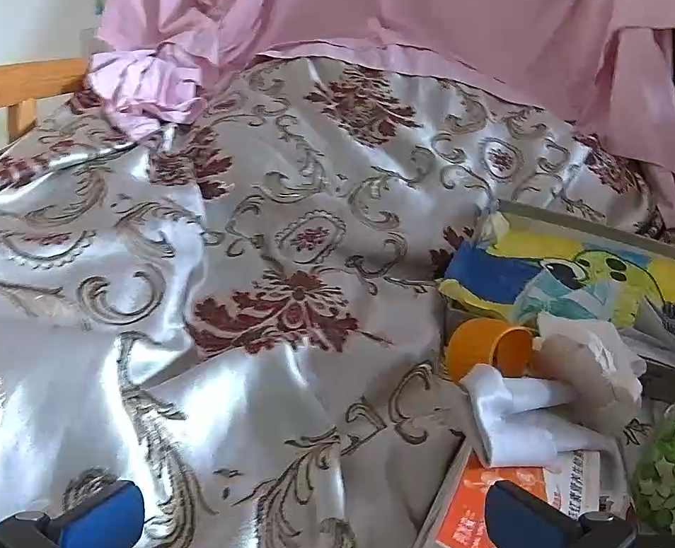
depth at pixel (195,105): 75.8 centimetres
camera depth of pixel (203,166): 59.4 centimetres
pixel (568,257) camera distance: 55.9 centimetres
